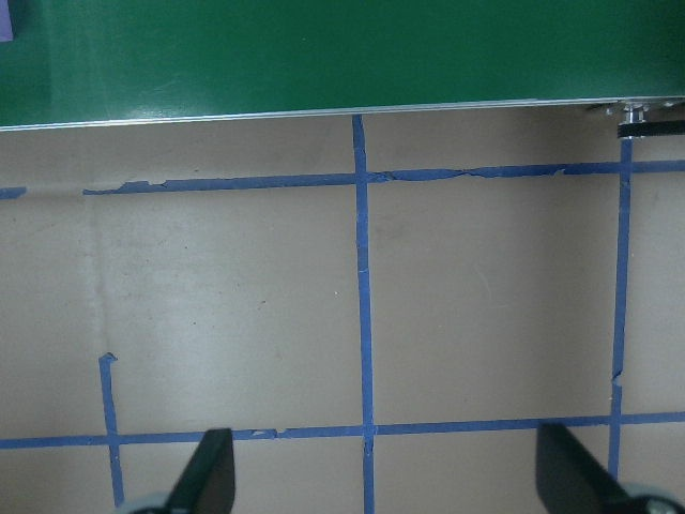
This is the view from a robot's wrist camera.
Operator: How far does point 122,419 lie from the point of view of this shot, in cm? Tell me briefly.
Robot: 47.7 centimeters, roughly.
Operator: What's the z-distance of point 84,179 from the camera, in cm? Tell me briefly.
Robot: Looks like 44.6 centimeters.
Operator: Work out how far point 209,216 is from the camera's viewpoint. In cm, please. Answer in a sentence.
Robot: Its depth is about 45.1 centimeters.
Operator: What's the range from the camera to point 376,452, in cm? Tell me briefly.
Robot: Depth: 48.3 centimeters.
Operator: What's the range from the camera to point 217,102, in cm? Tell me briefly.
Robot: 36.3 centimeters from the camera.
